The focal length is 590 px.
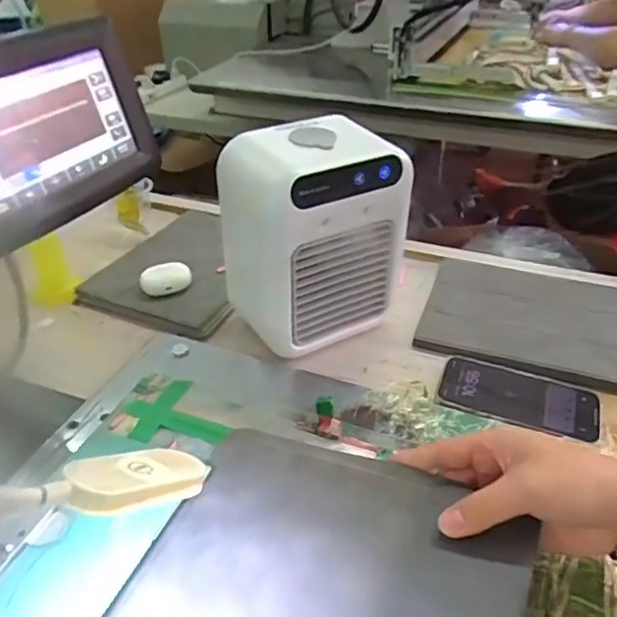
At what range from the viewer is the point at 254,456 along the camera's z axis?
0.479 m

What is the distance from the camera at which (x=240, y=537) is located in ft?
1.394

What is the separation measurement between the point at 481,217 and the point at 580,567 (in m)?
2.021

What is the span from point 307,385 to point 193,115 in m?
1.125

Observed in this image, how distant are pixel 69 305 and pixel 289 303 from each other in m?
0.297

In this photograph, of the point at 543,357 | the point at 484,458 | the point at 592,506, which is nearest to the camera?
the point at 592,506

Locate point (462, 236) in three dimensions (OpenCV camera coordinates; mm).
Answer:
(397, -185, 1513)

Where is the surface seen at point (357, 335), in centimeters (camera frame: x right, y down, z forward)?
(5.2, 2.9, 62.3)

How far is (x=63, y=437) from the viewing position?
0.527m

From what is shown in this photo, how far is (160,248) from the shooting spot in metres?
0.748

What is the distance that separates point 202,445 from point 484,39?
170.4cm

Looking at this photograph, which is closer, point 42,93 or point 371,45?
point 42,93

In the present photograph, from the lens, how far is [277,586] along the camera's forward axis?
39.2 centimetres

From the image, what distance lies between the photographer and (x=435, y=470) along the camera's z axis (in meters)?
0.441

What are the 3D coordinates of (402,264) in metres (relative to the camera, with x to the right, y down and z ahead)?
(0.122, -0.057, 0.759)

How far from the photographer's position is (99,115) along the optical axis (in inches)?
19.62

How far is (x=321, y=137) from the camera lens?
53.3 cm

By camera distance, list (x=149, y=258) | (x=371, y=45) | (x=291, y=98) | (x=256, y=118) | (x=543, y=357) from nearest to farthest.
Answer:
1. (x=543, y=357)
2. (x=149, y=258)
3. (x=291, y=98)
4. (x=256, y=118)
5. (x=371, y=45)

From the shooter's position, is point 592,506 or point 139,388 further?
point 139,388

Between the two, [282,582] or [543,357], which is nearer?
[282,582]

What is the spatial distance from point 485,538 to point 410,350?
26.3 centimetres

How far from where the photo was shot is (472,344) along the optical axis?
615 mm

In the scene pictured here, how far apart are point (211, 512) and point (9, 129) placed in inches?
12.68
